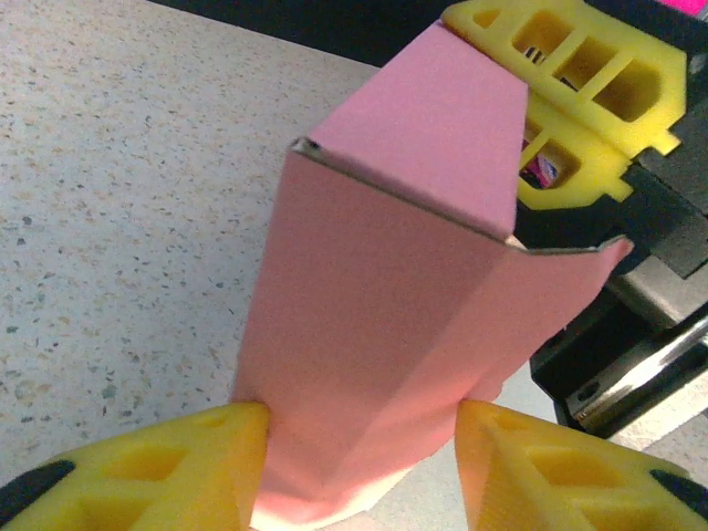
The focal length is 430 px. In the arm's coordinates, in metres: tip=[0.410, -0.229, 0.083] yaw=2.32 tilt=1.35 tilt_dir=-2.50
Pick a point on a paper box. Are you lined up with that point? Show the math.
Paper box: at (387, 278)
Where the gripper would land if lowered straight down: (359, 423)
Offset right in the picture ≈ -0.016 m (as if seen from straight overhead; perspective puts the point's pixel right of the landing spot)
Offset up in the picture ≈ -0.006 m (as if seen from straight overhead; perspective puts the point's pixel above the landing spot)
Picture right, in the arm's axes = (cos(yaw), sin(yaw)) = (cos(2.32), sin(2.32)) = (-0.681, 0.732)
Picture up, in the arm's axes = (-sin(yaw), cos(yaw)) = (-0.732, -0.681)
Move = offset right * picture right + offset up * picture up = -0.016 * (-0.681, 0.732) + (-0.006) * (-0.732, -0.681) = (0.015, -0.008) m
New position = tip + move = (0.410, -0.229) + (0.015, -0.008) = (0.425, -0.237) m
Distance to move = sqrt(0.015^2 + (-0.008)^2) = 0.017 m
Lined up (within 0.02 m)? 0.017 < 0.02, so yes
